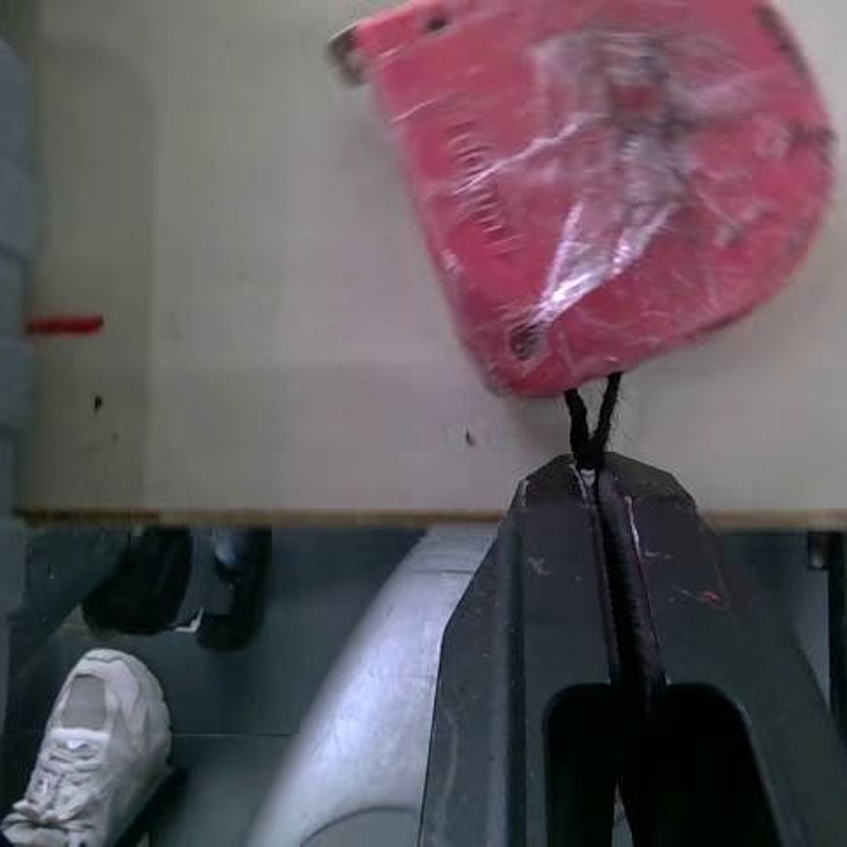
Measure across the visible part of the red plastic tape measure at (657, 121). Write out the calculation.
Actual span ≈ 5.7 cm
Opposite edges: (420, 228), (802, 57)
Apparent span = √((802 − 420)² + (228 − 57)²) = 419 px
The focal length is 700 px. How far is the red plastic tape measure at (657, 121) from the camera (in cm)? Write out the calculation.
Distance from the camera = focal length × actual span ÷ apparent span = 700 × 5.7 ÷ 419 = 9.5 cm
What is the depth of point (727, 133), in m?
0.09
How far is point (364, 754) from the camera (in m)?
0.19
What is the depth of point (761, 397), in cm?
10.4
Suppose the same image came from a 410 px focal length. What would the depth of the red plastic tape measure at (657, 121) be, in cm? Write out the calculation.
Distance from the camera = focal length × actual span ÷ apparent span = 410 × 5.7 ÷ 419 = 5.6 cm
